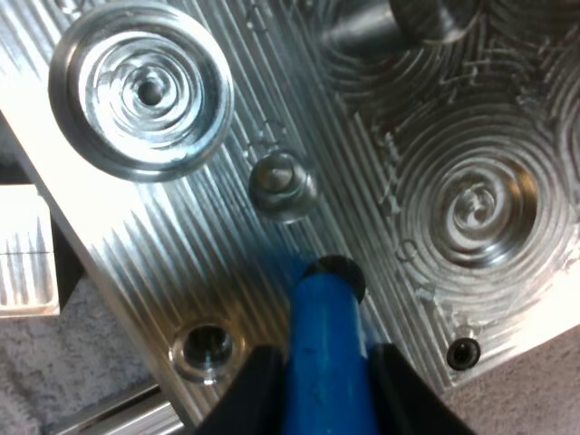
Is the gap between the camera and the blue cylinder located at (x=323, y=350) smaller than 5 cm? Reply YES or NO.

NO

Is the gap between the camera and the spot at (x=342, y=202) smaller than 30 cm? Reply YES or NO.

YES

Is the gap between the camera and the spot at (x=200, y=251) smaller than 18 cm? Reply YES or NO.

YES

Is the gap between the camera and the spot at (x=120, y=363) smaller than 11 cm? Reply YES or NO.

NO

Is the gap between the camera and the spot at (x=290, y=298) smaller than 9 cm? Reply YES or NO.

NO

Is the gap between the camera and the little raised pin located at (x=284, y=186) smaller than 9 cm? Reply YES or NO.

NO

